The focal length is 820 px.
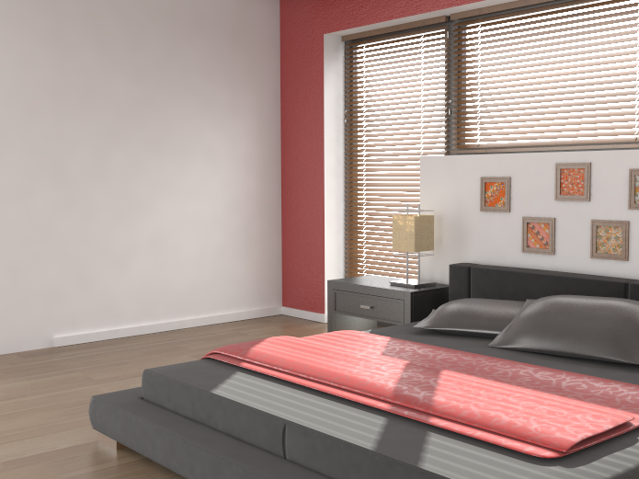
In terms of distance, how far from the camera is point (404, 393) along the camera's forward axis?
276cm

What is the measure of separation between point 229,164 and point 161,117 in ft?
2.16

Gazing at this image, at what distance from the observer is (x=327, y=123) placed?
5.96 m

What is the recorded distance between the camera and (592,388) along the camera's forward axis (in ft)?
9.52

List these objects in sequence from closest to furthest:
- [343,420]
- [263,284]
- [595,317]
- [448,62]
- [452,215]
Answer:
1. [343,420]
2. [595,317]
3. [452,215]
4. [448,62]
5. [263,284]

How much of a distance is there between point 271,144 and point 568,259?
2.63m

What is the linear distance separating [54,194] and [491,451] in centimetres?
363

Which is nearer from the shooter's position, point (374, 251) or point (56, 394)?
point (56, 394)

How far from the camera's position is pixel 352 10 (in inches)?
223

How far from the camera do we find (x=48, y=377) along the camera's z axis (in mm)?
4375

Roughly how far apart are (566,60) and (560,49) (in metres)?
0.08

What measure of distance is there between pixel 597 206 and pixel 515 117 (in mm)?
959

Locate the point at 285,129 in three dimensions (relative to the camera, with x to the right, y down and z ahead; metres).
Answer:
(-0.26, -0.85, 6.27)

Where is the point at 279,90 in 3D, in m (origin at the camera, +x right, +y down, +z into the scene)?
(-0.31, -1.15, 6.28)

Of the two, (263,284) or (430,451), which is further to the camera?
(263,284)

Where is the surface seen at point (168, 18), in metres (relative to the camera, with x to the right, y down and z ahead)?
(-1.04, -1.53, 5.59)

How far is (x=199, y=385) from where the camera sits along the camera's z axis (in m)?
3.03

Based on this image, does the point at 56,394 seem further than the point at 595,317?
Yes

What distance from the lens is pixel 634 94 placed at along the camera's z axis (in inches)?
173

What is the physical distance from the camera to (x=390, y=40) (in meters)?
5.67

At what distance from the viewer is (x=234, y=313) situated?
20.0 feet

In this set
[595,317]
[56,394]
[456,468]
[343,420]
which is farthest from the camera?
[56,394]

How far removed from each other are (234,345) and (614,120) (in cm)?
243
